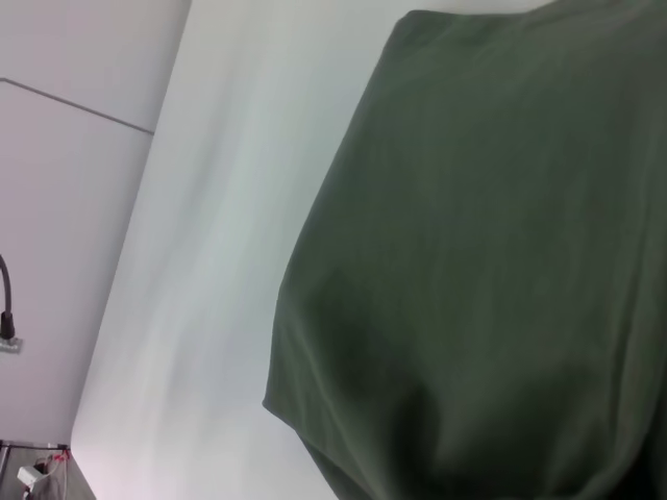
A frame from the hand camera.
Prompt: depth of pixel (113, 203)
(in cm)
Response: 78.3cm

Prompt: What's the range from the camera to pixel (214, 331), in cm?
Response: 50.6cm

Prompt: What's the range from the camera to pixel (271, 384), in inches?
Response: 15.1in

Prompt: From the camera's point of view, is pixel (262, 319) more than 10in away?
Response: yes

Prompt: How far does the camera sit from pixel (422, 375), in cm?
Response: 29.0cm

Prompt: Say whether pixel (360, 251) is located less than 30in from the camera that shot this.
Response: yes

